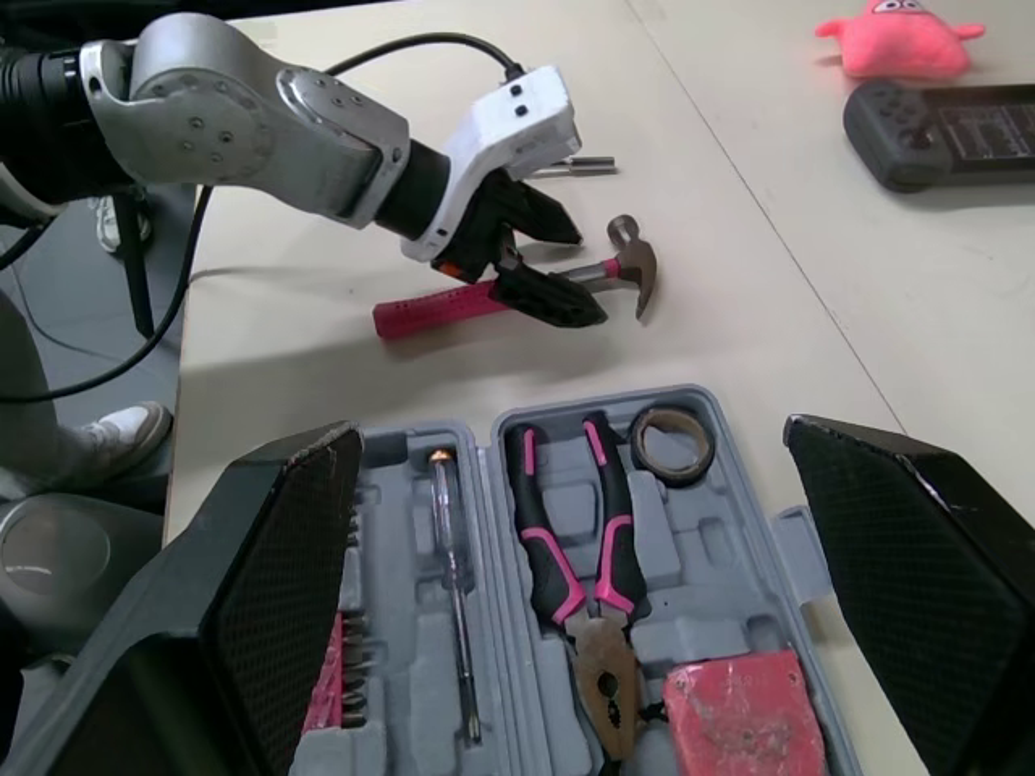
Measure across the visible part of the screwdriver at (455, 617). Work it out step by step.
Physical size ≈ 13.0 cm
Edge pixels: (443, 449), (465, 739)
Size in pixels = √((465 - 443)² + (739 - 449)²) = 291 px
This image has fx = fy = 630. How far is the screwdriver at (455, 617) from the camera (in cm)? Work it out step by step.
Depth = focal length × physical size / size in pixels = 630 × 13.0 / 291 = 28.1 cm
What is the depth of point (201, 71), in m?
0.250
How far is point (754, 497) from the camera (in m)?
0.300
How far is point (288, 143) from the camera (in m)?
0.280
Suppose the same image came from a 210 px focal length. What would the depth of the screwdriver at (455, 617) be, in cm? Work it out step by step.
Depth = focal length × physical size / size in pixels = 210 × 13.0 / 291 = 9.4 cm
